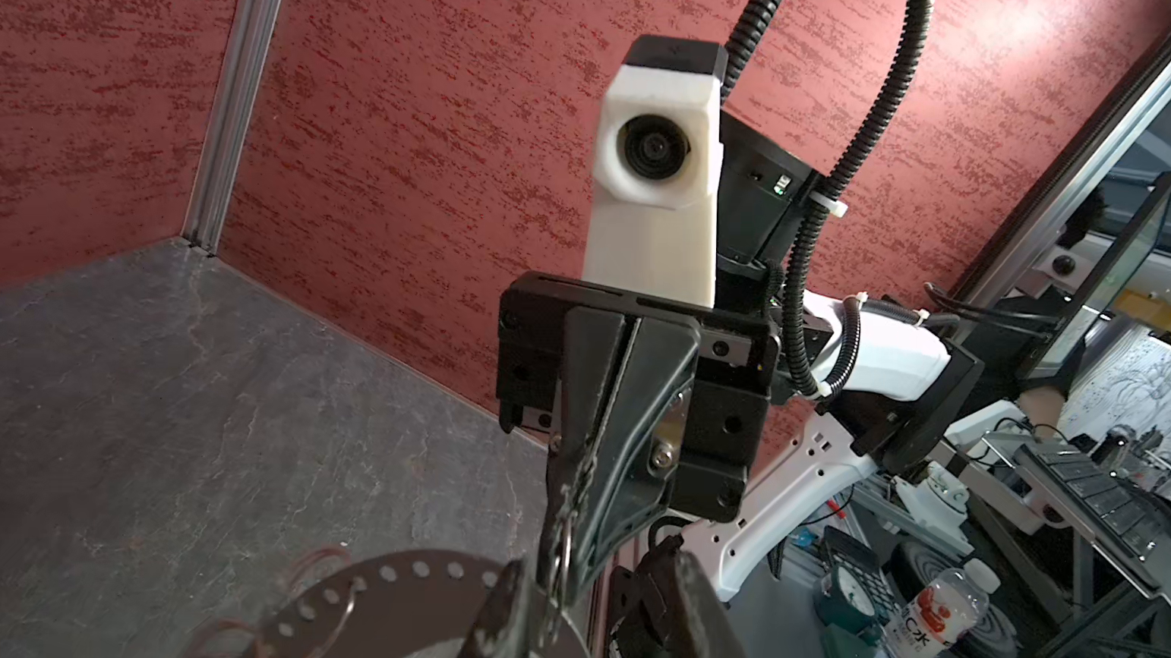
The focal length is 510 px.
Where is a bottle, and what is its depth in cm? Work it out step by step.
Location: (948, 608)
Edges: (894, 657), (990, 568)
Apparent size = √((990 − 894)² + (657 − 568)²) = 131 px
Real size ≈ 18.2 cm
Distance = focal length × real size ÷ apparent size = 510 × 18.2 ÷ 131 = 70.9 cm
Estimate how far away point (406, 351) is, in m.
0.84
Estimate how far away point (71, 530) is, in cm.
40.4
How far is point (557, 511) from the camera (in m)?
0.12
